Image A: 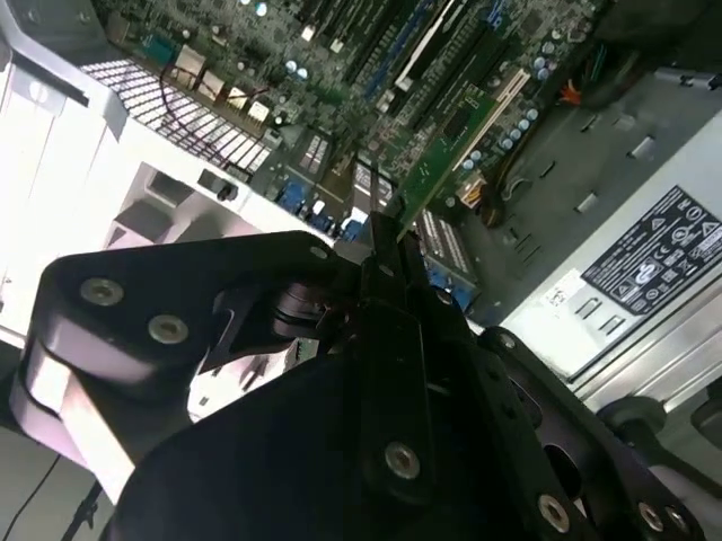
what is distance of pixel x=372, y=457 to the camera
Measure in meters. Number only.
0.064
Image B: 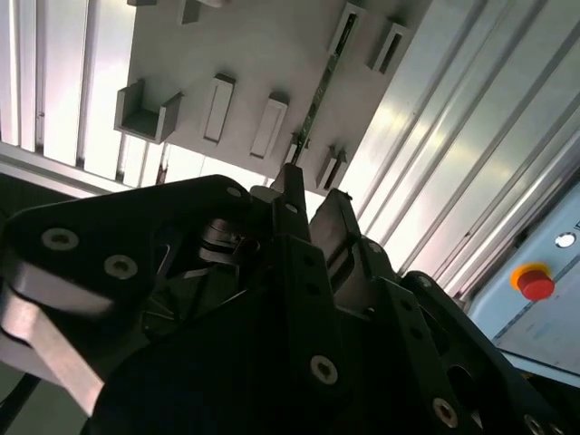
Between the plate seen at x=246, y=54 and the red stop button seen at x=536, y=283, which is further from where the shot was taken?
red stop button
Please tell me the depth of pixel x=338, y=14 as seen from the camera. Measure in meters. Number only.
0.269
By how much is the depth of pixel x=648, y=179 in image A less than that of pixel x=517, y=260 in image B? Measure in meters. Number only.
0.131
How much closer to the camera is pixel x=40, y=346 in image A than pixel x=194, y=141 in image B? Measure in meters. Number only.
0.255
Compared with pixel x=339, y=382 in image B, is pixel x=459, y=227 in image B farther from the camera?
Yes.
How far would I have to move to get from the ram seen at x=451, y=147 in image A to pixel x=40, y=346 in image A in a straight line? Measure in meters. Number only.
0.134
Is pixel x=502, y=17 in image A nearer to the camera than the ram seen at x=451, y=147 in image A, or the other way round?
ram seen at x=451, y=147 in image A
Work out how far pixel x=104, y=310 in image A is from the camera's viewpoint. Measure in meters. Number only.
0.072
